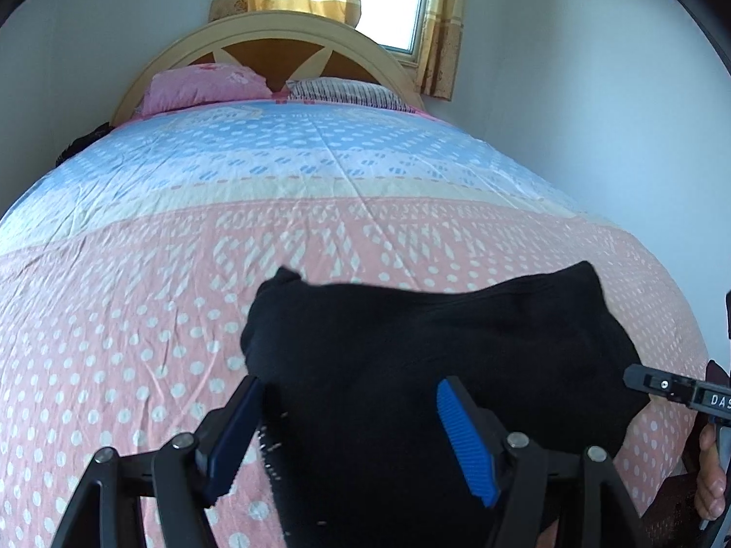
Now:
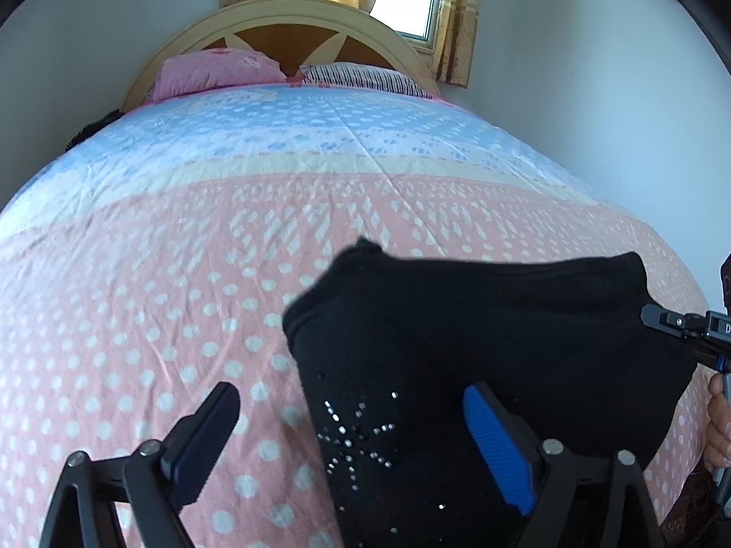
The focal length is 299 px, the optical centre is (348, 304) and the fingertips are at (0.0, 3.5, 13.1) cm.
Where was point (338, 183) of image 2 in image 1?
[314, 208]
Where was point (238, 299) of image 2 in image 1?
[221, 323]
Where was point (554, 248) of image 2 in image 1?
[523, 264]
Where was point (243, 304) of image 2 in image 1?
[225, 327]
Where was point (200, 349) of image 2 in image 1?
[188, 367]
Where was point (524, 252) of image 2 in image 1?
[491, 270]
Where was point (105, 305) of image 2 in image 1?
[102, 327]
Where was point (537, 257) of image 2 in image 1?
[504, 274]
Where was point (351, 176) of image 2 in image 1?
[327, 201]
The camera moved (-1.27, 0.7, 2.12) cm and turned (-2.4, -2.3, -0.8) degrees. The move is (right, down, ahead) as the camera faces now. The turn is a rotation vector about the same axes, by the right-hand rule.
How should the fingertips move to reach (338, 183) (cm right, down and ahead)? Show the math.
In image 1: (314, 208)
Lens distortion: small
Corrected for the turn = (314, 208) rotated by (2.4, 2.3, 0.8) degrees = (327, 194)
Parallax in x = 327 − 338 = -11 px
Pixels from centre = 327 − 348 = -21 px
Depth = (focal length × move right − pixels from centre × move ahead) / parallax = (299 × (-1.27) − (-21) × 2.12) / (-11) = (-379.73 − (-44.52)) / (-11) = -335.21 / (-11) = 30.5 cm
Right of the camera ≈ -1.1 cm
Down from the camera ≈ -13.2 cm
From the fingertips = (right, down, depth) − fingertips = (-1.1, -13.2, 30.5) − (0.0, 3.5, 13.1) = (-1.1, -16.7, 17.4) cm
If I closed now, would that point be between the fingertips? no
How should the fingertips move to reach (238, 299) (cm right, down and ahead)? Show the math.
In image 1: (221, 323)
Lens distortion: too large to triangulate
Depth by eye ≈ 17.6 cm
Right of the camera ≈ -6.8 cm
Down from the camera ≈ -0.3 cm
From the fingertips = (right, down, depth) − fingertips = (-6.8, -0.3, 17.6) − (0.0, 3.5, 13.1) = (-6.8, -3.8, 4.5) cm
If I closed now, would that point be between the fingertips? no
